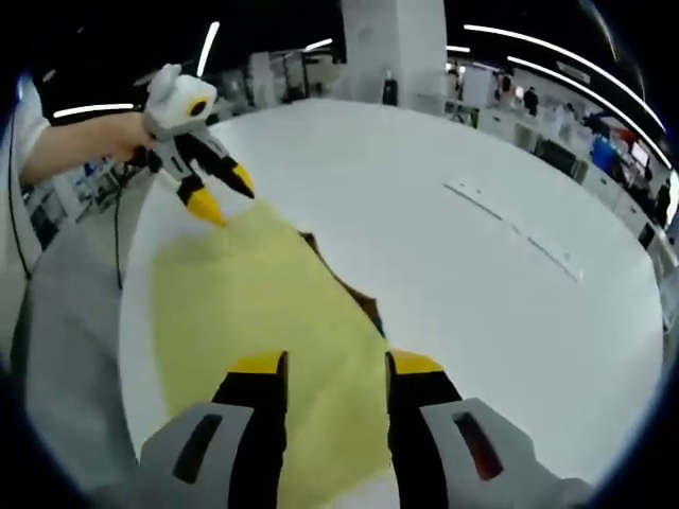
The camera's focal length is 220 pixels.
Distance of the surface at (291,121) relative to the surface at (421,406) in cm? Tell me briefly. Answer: It's about 105.0 cm.
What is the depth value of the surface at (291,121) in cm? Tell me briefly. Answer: Close to 85.9 cm.
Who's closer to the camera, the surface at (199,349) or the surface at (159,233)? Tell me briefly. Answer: the surface at (199,349)
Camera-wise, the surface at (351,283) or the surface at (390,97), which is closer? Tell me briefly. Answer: Going with the surface at (351,283).
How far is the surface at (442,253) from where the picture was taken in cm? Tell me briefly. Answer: The camera is 24.4 cm from the surface at (442,253).
